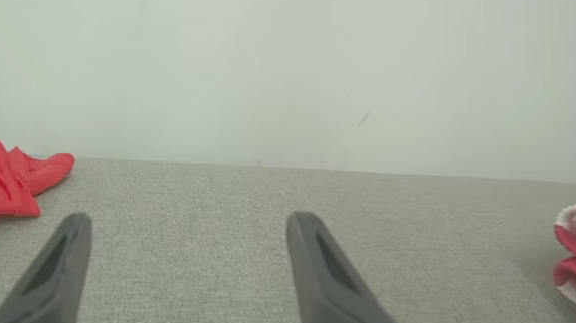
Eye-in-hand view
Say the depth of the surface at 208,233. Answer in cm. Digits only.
30.5
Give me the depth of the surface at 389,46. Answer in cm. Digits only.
59.7
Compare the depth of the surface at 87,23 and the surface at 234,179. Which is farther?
surface at 87,23
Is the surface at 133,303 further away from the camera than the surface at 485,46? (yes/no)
no
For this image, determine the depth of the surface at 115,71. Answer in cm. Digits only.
52.6
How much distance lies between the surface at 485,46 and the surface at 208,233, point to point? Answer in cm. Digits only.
45.6
